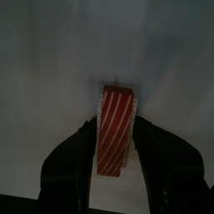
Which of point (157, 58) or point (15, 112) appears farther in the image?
point (15, 112)

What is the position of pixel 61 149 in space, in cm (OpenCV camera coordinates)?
(-3.0, 2.1, 8.4)

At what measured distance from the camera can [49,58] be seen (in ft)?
0.462

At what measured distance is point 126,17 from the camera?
125 mm

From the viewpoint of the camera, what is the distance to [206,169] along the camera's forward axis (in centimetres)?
19.6

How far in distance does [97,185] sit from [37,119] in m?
0.122

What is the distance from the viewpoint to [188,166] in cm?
7.1

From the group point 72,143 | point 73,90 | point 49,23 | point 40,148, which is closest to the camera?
point 72,143

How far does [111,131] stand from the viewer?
133mm

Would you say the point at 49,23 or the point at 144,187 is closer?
the point at 49,23

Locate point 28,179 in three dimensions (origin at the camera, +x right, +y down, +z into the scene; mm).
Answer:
(-132, 91, 215)

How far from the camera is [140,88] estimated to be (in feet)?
0.495

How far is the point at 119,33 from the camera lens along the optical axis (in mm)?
130

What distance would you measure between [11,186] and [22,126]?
109 mm

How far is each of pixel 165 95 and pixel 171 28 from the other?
5.5 centimetres

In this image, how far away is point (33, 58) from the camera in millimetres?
141

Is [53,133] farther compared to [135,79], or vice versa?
[53,133]

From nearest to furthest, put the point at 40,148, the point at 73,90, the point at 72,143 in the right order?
the point at 72,143 → the point at 73,90 → the point at 40,148

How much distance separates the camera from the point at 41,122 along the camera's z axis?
17.2cm

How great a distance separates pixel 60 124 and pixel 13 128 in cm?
6.6

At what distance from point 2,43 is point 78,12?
85 mm

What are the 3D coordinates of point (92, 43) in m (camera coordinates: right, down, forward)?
(-0.016, -0.048, 0.134)
